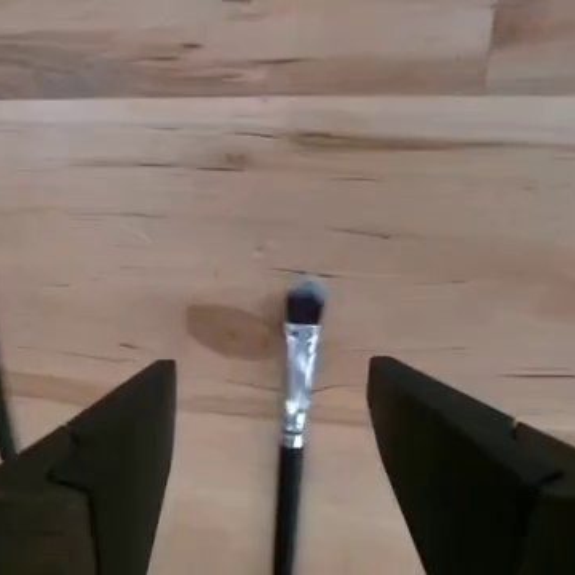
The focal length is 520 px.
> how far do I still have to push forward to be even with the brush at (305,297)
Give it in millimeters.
38
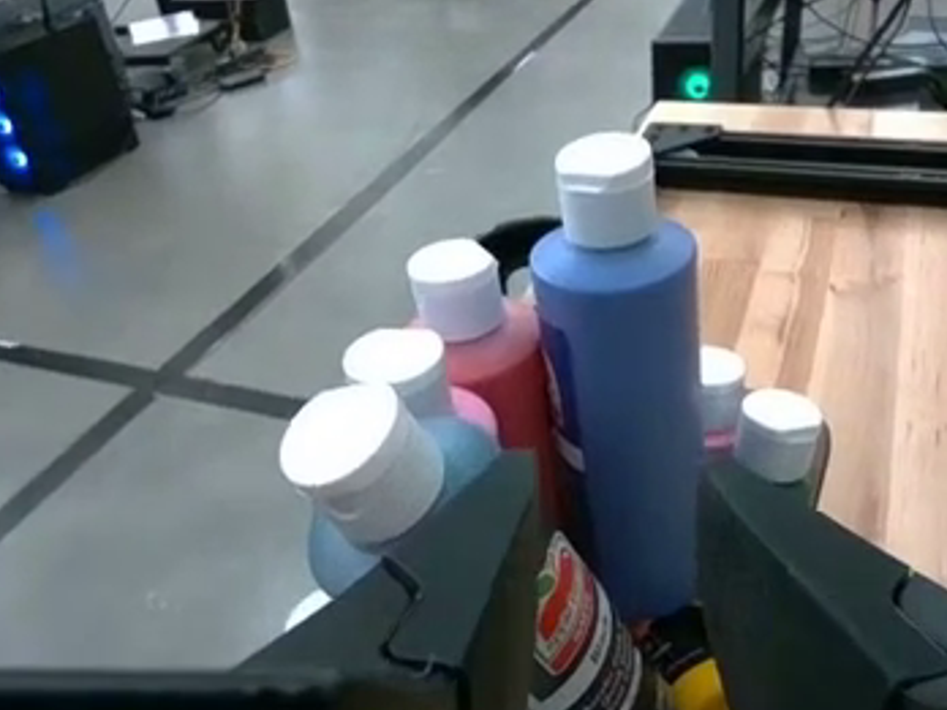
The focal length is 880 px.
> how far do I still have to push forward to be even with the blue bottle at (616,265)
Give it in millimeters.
145
